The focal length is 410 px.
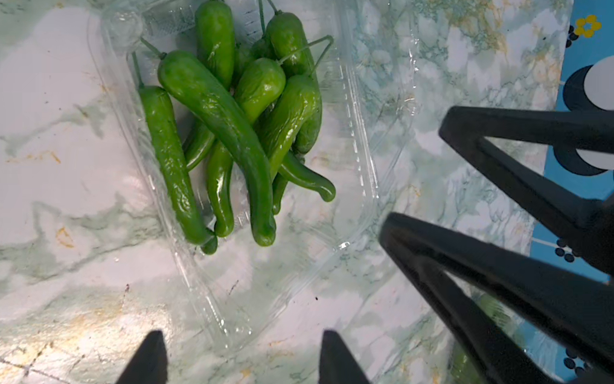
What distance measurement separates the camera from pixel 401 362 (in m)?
0.471

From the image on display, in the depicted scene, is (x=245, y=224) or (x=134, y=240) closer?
(x=134, y=240)

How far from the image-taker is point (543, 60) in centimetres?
61.1

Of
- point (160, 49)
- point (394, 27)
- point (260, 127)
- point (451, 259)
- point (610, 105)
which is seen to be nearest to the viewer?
point (451, 259)

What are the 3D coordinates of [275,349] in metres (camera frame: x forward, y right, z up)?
(0.324, -0.026, -0.107)

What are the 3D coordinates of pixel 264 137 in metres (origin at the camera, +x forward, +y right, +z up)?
(0.232, -0.025, 0.030)

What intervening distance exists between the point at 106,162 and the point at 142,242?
0.162ft

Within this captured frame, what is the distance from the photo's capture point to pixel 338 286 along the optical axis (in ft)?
1.207

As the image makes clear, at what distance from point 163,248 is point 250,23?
14.0 centimetres

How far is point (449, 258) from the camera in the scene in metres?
0.131

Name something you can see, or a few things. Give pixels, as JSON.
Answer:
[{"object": "open clear container", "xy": [358, 171]}]

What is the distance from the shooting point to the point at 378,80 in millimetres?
352

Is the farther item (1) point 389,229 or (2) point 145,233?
(2) point 145,233

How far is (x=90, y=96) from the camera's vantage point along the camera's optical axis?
0.184 m

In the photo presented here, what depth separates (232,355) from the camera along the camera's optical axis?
29.3cm

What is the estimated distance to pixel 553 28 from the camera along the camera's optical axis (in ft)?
2.002

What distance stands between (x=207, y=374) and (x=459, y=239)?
0.211 meters

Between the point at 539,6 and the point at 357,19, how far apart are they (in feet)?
1.240
